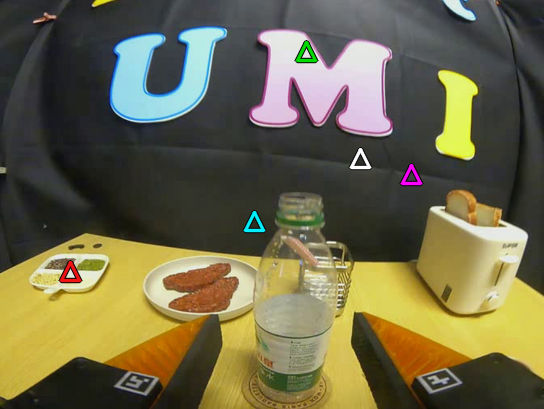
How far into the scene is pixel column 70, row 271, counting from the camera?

38.7 centimeters

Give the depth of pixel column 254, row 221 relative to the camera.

63.1 centimeters

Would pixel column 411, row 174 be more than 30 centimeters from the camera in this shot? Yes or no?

yes

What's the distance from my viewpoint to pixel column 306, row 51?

55.9 centimeters

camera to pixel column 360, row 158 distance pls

61.1 centimeters

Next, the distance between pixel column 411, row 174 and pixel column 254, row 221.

42.4 centimeters

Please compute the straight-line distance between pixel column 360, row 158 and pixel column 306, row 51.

34.1 centimeters

